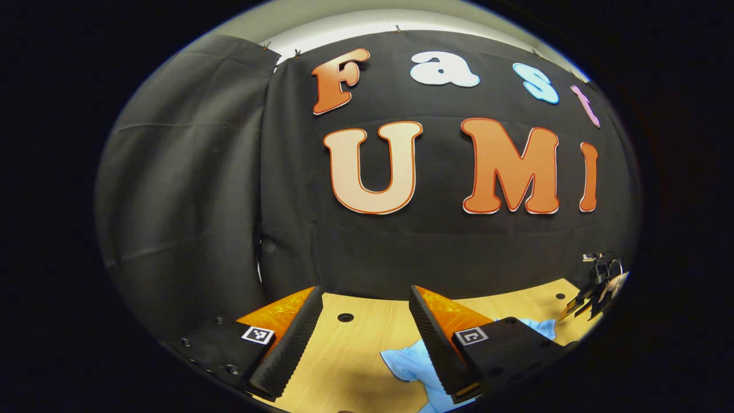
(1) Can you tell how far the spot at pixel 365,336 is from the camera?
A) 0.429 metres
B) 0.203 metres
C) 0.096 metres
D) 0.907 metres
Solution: A
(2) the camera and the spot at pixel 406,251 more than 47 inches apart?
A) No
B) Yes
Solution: A
